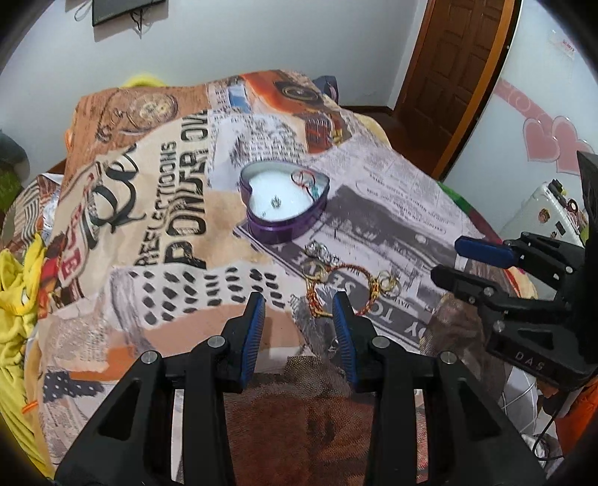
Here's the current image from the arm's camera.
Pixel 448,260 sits 0.216 m from the camera.
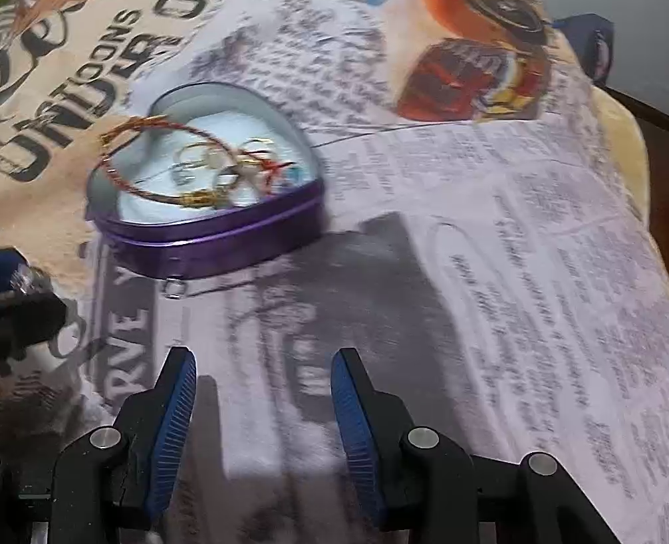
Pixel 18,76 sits 0.210 m from the camera.
